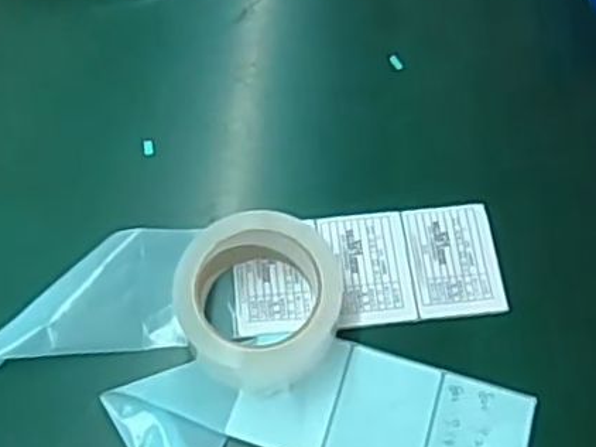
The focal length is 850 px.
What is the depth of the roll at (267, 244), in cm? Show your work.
Endpoints: (259, 209), (259, 393)
Actual size ≈ 11.8 cm
Size in the image = 393 − 209 = 184 px
Depth = focal length × actual size ÷ size in the image = 850 × 11.8 ÷ 184 = 54.5 cm
